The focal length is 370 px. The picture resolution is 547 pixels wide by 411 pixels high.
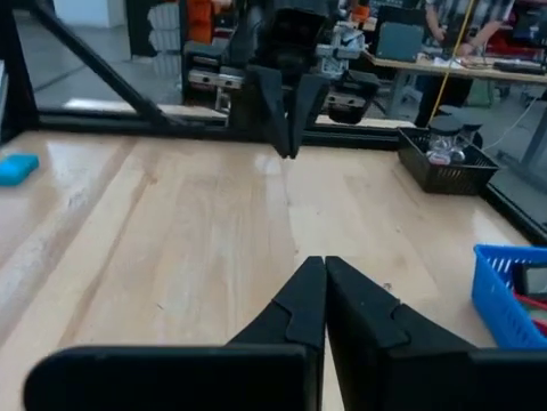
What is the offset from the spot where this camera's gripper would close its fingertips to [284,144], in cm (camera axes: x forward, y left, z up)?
(19.6, 0.5, 6.9)

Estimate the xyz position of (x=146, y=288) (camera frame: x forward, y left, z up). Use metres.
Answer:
(0.341, 0.116, -0.076)

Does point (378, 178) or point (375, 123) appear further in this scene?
point (375, 123)

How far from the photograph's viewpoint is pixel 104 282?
1.124ft

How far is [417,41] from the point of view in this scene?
2.007 metres

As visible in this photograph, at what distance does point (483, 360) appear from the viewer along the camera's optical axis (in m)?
0.034

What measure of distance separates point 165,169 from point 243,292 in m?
0.272

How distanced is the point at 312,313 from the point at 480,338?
318mm

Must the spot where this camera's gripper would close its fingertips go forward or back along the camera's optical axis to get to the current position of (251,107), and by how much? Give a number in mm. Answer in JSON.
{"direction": "forward", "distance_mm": 224}

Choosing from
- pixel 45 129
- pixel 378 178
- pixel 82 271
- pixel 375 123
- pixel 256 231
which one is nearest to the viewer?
pixel 82 271

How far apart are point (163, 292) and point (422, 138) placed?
1.666ft

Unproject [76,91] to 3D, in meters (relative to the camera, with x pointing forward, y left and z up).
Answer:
(3.230, 1.696, 0.979)

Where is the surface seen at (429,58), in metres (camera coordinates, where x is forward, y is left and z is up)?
(2.154, -0.925, 0.871)

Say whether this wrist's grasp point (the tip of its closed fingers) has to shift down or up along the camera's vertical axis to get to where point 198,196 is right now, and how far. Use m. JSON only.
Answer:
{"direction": "up", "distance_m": 0.030}

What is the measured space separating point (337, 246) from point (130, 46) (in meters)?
4.781

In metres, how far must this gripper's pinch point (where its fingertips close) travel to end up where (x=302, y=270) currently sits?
0.016

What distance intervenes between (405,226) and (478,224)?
10.5 centimetres

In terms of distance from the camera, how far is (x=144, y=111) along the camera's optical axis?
620 millimetres

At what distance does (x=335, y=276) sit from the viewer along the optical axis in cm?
8.9

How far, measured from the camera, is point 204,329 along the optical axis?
305 mm

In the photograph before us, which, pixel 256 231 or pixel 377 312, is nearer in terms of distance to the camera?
pixel 377 312

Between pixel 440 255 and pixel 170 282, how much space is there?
0.973ft

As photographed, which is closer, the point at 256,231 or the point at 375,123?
the point at 256,231

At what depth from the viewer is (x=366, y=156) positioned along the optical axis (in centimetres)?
64.5

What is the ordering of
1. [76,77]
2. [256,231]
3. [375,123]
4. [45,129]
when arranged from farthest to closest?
1. [76,77]
2. [375,123]
3. [45,129]
4. [256,231]

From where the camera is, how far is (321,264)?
9.8 cm

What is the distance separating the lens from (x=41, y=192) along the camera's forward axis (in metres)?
0.465
